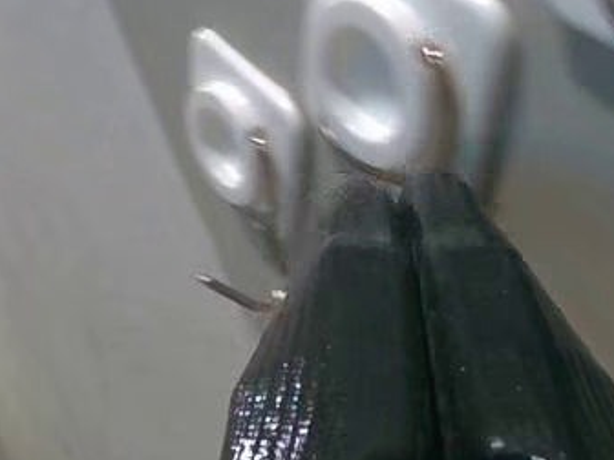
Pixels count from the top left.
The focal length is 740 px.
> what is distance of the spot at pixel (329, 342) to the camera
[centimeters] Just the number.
6.5
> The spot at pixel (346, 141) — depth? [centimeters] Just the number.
13.2
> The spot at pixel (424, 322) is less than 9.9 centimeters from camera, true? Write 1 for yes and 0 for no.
1
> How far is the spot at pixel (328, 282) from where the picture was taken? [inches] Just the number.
2.8
